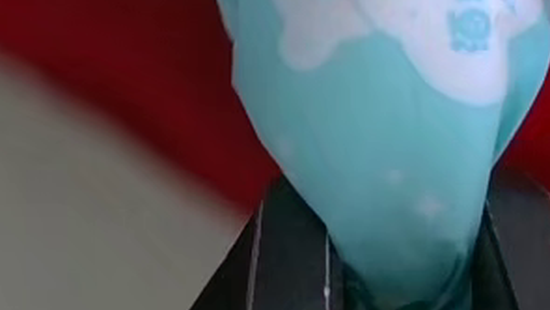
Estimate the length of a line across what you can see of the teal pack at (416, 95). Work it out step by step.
Real size ≈ 3.0 cm
Edges: (256, 127), (545, 71)
Size in the image = √((545 − 256)² + (127 − 71)²) = 294 px
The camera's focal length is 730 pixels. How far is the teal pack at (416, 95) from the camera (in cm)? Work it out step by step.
Depth = focal length × real size / size in the image = 730 × 3.0 / 294 = 7.4 cm
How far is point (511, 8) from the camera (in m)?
0.073
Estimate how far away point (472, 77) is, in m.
0.069
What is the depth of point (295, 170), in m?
0.072
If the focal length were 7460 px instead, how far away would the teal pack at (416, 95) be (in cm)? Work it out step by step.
Depth = focal length × real size / size in the image = 7460 × 3.0 / 294 = 76.1 cm
